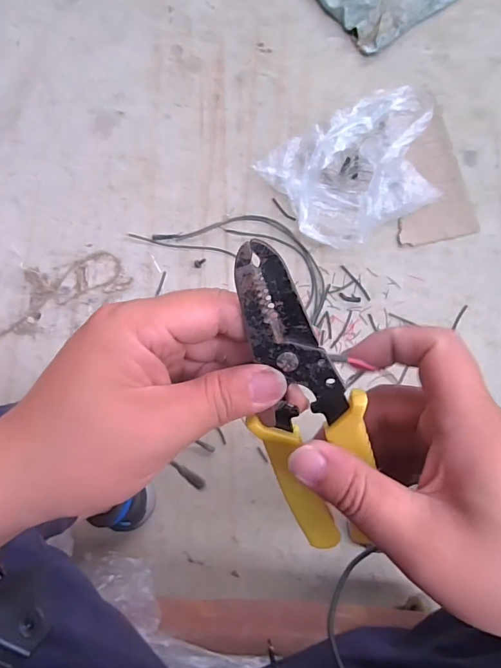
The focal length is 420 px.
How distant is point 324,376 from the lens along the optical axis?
0.18m

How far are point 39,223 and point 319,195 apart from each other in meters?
0.52

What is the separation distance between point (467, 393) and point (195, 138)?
30.61 inches

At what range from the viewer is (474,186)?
0.83 meters

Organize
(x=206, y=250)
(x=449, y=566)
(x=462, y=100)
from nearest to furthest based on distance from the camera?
(x=449, y=566) < (x=206, y=250) < (x=462, y=100)

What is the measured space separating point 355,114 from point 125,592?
0.81 meters

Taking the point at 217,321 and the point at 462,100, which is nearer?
the point at 217,321

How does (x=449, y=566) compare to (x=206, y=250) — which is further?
(x=206, y=250)

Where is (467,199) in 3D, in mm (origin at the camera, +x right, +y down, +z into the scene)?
(415, -258, 809)

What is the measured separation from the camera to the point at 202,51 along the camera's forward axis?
2.724ft

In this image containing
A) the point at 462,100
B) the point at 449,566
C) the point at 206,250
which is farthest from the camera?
the point at 462,100

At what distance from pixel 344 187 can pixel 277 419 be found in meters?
0.70

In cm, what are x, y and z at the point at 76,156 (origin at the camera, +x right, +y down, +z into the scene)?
(-32.3, -33.0, 78.1)

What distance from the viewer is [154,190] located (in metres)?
0.79

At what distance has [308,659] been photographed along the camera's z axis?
0.37 metres

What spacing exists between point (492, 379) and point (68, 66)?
3.340ft

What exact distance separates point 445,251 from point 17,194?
800 mm

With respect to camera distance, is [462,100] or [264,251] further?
[462,100]

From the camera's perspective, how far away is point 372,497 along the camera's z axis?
15.9 cm

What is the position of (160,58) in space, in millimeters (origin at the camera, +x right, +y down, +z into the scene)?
(-178, -541, 829)

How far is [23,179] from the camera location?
771 mm

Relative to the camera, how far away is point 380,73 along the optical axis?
858mm

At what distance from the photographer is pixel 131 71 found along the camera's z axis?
2.722 ft
